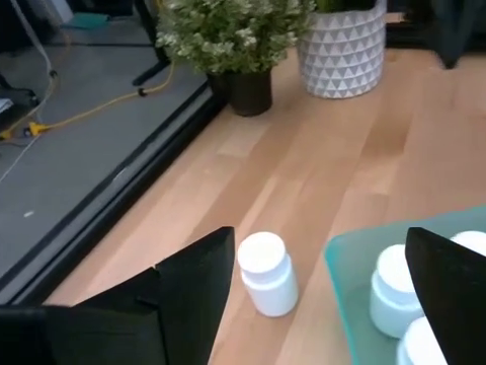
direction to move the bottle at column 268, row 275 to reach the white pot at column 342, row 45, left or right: right
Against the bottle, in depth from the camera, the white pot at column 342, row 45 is farther.
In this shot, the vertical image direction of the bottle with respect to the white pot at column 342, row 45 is down.
